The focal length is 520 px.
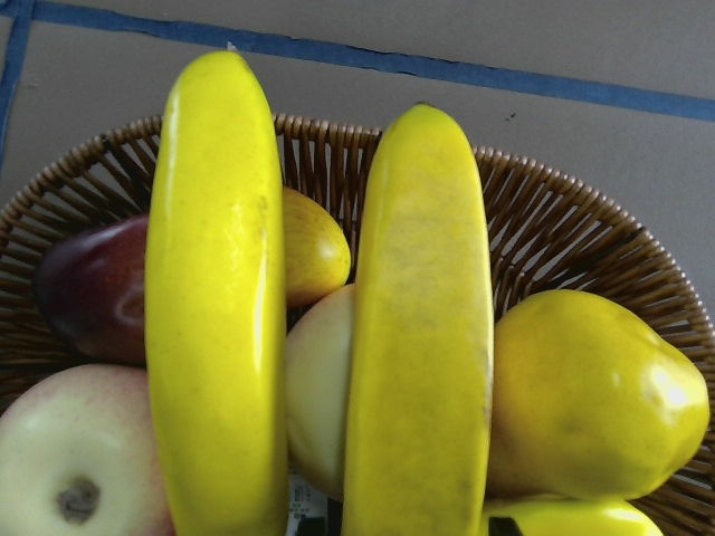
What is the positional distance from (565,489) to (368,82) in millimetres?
189

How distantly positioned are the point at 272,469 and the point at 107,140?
0.14 m

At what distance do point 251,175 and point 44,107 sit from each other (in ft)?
0.52

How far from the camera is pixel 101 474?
0.547 feet

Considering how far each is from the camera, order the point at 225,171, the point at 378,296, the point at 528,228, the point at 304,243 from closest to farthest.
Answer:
the point at 378,296
the point at 225,171
the point at 304,243
the point at 528,228

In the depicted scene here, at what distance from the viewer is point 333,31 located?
0.809 ft

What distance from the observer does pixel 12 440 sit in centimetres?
17.0

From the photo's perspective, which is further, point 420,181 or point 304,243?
point 304,243

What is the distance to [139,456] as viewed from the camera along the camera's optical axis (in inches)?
6.66

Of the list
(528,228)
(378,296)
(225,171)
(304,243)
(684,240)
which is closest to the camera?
(378,296)

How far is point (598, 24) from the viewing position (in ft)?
0.80

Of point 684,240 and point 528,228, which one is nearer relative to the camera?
point 528,228

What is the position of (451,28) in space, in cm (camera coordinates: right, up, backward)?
(4.4, 11.3, -24.6)

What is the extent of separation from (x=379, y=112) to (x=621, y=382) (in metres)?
0.16

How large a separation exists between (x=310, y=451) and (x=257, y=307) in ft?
0.15

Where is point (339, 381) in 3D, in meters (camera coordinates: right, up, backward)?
(-0.006, -0.033, -0.150)

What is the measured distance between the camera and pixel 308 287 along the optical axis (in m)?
0.19

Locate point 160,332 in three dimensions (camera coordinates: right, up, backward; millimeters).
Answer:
(-55, -18, -144)

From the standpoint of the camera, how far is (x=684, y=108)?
0.794 ft

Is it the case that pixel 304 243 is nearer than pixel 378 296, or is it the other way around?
pixel 378 296

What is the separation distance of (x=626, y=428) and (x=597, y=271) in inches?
2.95

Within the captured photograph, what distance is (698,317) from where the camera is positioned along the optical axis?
197 millimetres

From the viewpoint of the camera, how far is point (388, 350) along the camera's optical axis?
130 millimetres
